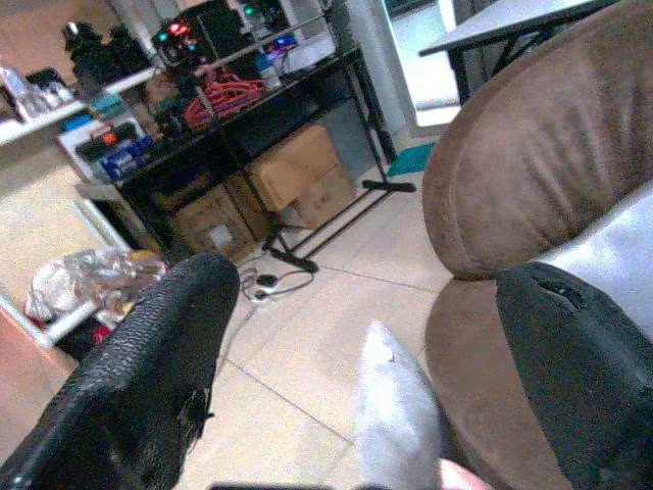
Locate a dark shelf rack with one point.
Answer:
(255, 103)

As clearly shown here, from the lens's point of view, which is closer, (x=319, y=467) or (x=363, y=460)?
(x=363, y=460)

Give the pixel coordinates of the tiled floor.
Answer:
(305, 336)

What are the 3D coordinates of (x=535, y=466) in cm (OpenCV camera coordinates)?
(24.2, 26.0, 48.4)

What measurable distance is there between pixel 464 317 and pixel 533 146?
31.9cm

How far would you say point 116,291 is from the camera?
1.565 metres

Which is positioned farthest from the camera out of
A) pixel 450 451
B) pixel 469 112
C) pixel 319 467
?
pixel 319 467

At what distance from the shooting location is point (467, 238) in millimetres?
734

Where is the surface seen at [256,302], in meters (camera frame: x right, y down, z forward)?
(-0.308, 0.242, 1.746)

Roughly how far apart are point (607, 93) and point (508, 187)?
21.1 centimetres

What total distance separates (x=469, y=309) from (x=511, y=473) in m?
0.270

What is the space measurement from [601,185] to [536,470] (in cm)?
48.7

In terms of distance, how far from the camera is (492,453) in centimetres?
53.4

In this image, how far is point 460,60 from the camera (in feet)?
3.450

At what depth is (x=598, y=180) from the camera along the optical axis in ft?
2.319

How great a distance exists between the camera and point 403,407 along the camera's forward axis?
0.626 meters

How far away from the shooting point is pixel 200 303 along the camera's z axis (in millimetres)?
77

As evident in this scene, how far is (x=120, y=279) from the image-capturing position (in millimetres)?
1562

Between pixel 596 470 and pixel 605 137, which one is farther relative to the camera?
pixel 605 137
